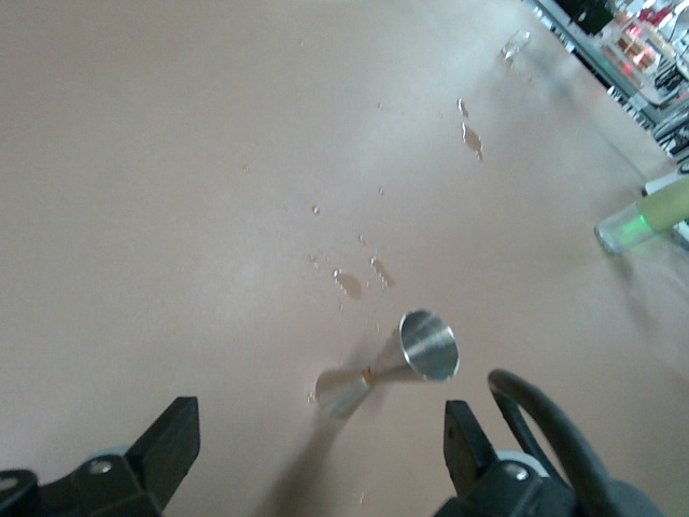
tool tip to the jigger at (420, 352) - 135 millimetres
